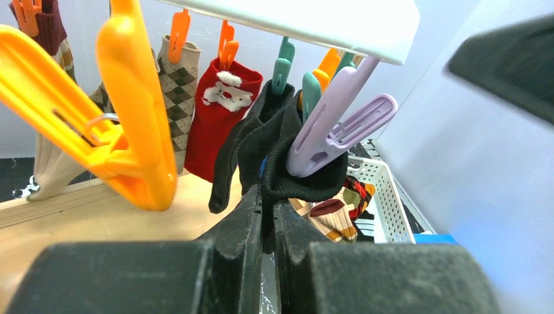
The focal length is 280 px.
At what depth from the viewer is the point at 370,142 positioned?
3.225 feet

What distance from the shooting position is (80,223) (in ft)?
1.63

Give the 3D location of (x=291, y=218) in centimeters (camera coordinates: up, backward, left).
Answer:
(-2.1, -9.9, -0.7)

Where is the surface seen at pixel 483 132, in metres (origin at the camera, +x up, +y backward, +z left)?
(0.066, -0.676, -0.512)

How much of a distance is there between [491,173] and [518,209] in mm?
93

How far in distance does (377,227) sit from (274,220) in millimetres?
631

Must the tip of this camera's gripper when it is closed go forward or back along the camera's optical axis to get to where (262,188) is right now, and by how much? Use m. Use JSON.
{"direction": "back", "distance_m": 0.022}

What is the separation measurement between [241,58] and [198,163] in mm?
274

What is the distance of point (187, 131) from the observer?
39.5 centimetres

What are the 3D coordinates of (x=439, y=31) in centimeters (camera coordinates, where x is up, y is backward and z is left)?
(32.6, -70.8, -42.7)

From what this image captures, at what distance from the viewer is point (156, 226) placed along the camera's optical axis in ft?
1.76

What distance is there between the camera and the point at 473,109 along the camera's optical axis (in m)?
0.69

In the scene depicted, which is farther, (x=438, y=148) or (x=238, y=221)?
(x=438, y=148)

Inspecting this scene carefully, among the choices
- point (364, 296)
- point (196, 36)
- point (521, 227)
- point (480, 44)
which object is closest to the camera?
point (364, 296)

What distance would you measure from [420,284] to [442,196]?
2.878 ft

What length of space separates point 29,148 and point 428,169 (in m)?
0.97

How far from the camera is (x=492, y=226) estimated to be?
66.7 centimetres

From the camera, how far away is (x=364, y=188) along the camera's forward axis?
2.273 feet

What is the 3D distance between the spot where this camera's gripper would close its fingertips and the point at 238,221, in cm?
5.4

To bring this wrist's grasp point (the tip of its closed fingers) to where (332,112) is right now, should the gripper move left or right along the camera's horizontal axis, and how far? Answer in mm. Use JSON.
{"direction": "right", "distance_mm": 27}

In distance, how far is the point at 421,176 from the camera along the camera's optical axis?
83.2cm

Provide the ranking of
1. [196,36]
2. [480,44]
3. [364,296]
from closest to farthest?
[364,296]
[480,44]
[196,36]

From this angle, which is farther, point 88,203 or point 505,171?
point 505,171

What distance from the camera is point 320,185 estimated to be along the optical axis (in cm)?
14.6

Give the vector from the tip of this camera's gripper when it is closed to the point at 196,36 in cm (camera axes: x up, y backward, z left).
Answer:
(24.4, -36.8, 13.7)

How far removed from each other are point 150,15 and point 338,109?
18.50 inches
